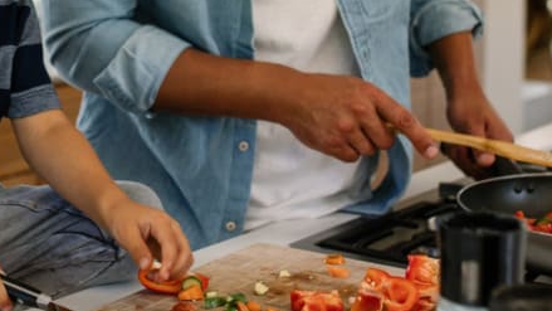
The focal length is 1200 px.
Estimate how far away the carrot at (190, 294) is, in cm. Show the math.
Edges: (178, 293), (205, 293)
Actual size ~ 2.7 cm
Size in pixels = 205 - 178 = 27 px
Distance = focal length * actual size / size in pixels = 1200 * 2.7 / 27 = 120.0 cm
